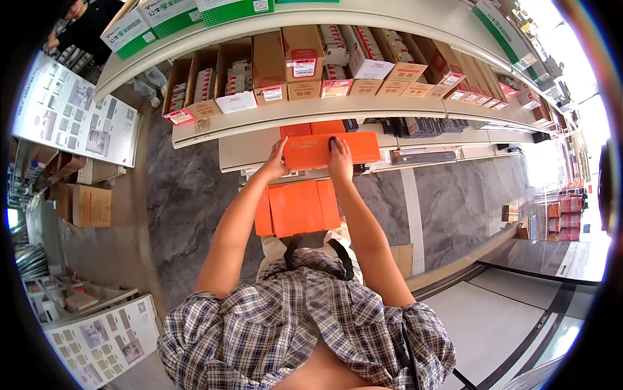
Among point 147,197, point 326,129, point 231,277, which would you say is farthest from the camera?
point 147,197

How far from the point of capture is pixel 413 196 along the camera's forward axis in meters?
1.522

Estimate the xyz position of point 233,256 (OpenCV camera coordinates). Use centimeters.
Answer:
(-14.7, 13.0, 34.1)

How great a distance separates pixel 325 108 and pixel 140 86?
1.973 meters

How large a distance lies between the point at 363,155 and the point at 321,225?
27.84 inches

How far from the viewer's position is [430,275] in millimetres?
1436

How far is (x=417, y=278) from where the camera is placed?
1.458 meters

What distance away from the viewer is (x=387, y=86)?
0.474 meters

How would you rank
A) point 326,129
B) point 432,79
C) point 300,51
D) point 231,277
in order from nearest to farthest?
1. point 231,277
2. point 300,51
3. point 432,79
4. point 326,129

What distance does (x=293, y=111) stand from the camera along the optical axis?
0.520m

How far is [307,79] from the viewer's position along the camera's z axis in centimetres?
42.1

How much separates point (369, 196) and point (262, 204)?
81.1 cm

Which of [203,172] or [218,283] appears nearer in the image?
[218,283]

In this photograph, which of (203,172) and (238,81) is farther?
(203,172)

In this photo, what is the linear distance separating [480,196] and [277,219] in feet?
7.126

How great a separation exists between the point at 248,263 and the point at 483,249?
2395 mm

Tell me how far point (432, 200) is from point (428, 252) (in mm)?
471

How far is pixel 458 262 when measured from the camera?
4.798ft

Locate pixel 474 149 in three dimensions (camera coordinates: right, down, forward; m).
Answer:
(1.683, -0.393, 1.504)

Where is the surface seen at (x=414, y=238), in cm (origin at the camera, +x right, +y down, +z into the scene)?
(87.5, 42.8, 147.4)

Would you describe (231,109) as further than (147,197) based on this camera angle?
No

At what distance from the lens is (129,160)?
136.9cm

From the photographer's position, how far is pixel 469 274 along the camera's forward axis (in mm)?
1408
